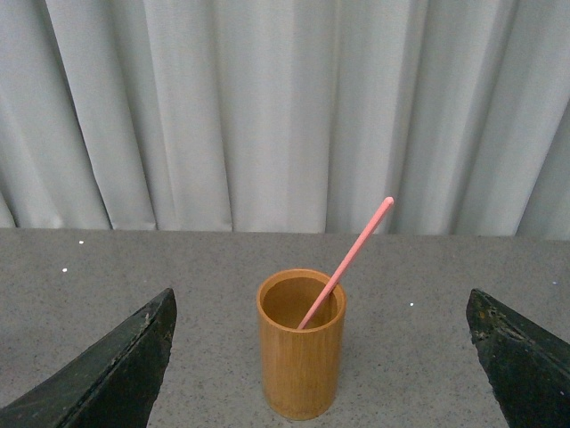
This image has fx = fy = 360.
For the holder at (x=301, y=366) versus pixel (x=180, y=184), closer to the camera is the holder at (x=301, y=366).
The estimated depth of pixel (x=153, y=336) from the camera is eighty-five millimetres.
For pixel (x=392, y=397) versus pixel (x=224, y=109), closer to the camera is pixel (x=392, y=397).
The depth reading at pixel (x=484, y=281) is five hundred twenty-nine millimetres.
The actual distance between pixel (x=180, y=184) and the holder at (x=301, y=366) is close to three hundred ninety millimetres.
